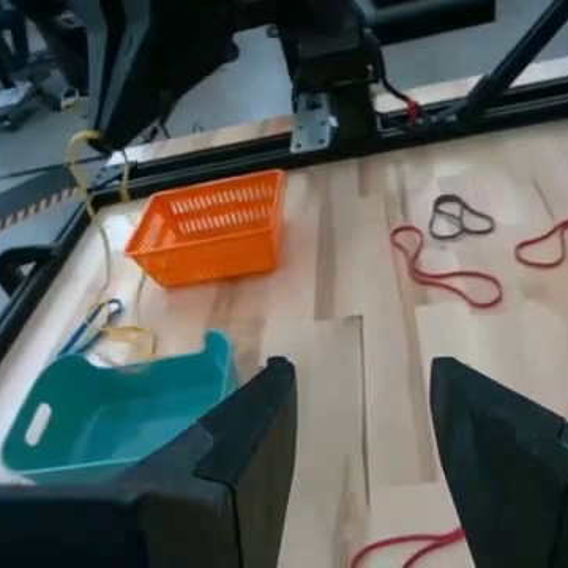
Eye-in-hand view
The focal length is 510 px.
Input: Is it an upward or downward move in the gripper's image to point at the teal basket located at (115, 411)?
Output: down
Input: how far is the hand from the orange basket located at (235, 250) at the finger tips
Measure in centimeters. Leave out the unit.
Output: 38.8
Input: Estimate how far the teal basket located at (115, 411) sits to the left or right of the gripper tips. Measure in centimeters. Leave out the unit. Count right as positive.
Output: -17.4
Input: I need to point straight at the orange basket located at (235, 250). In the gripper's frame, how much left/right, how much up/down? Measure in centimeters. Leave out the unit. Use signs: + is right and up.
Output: -9.0, -7.5
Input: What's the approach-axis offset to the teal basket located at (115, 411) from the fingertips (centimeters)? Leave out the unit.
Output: 25.5
